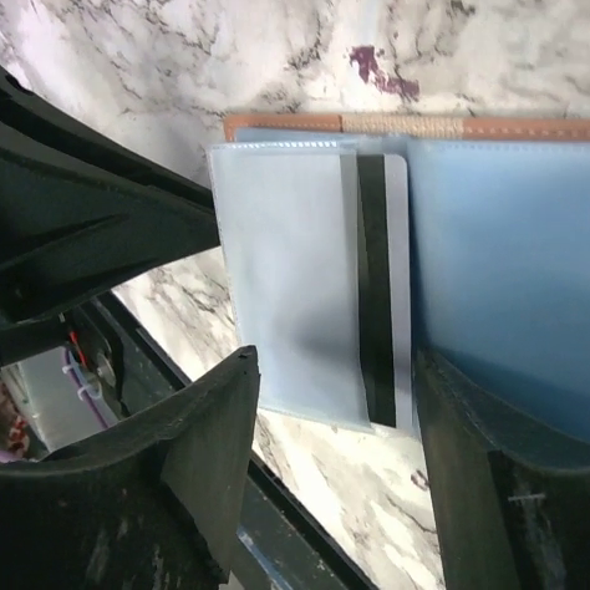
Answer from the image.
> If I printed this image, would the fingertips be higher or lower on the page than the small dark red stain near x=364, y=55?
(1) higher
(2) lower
(2)
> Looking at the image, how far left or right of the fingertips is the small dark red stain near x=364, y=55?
right: 9 mm
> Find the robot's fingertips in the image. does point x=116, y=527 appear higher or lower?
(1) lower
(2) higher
(1)
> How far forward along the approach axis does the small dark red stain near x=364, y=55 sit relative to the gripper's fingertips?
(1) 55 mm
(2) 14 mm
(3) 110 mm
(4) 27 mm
(1)
